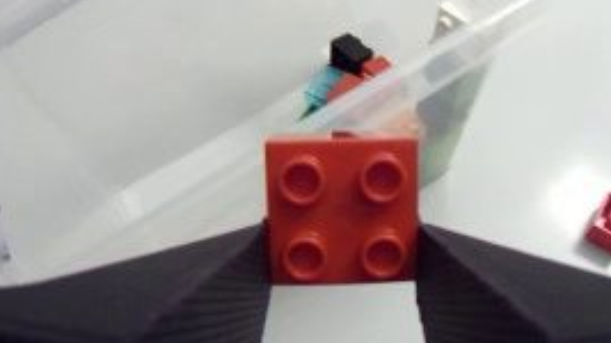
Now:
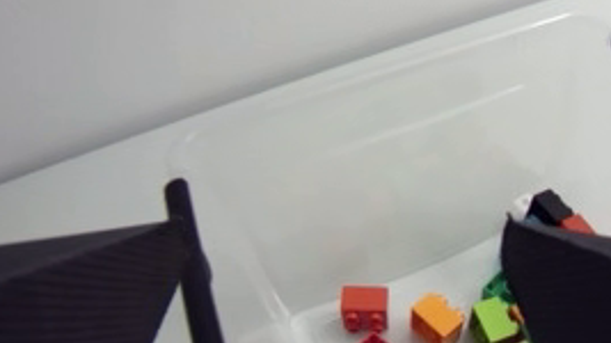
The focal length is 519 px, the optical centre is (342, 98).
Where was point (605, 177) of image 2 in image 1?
[392, 11]
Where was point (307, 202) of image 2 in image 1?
[99, 74]
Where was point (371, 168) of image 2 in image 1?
[150, 32]
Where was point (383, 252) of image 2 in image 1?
[197, 115]
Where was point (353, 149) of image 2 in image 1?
[128, 17]
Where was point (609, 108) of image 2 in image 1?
out of view
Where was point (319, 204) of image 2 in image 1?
[111, 74]
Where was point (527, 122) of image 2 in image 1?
out of view
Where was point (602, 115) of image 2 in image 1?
out of view
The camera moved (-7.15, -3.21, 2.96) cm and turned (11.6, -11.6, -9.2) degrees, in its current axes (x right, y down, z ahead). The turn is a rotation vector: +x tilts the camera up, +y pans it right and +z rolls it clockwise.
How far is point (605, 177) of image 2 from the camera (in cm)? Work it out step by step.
Match in image 1: (392, 11)
Lens distortion: too large to triangulate
Estimated depth ≈ 33.1 cm
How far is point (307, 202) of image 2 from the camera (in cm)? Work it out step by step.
Match in image 1: (99, 74)
Lens distortion: too large to triangulate
Estimated depth ≈ 30.5 cm
